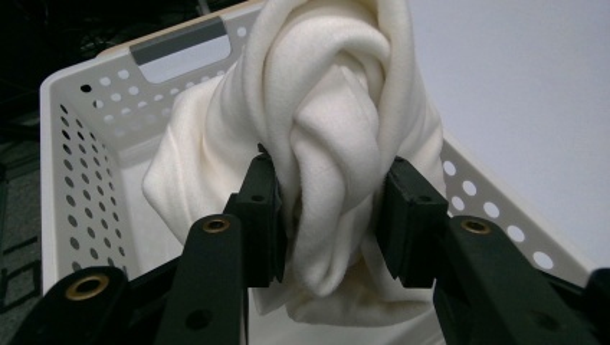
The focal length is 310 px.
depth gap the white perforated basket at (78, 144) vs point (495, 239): 0.160 metres
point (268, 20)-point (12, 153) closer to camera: point (268, 20)
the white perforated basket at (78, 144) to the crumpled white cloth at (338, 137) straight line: 0.231 metres
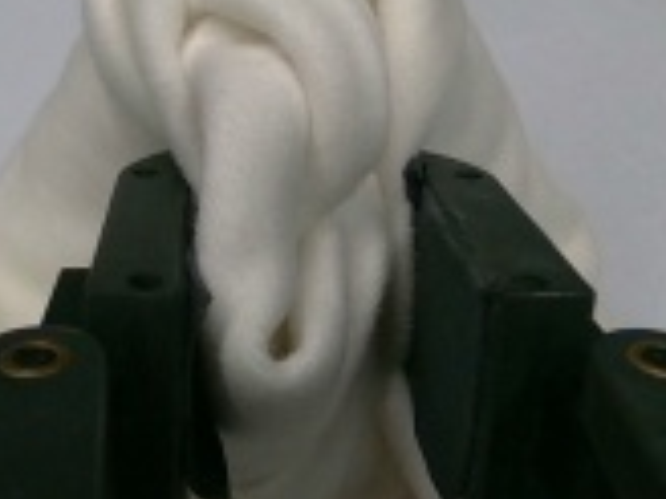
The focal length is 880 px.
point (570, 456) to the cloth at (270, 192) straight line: 0.036 metres
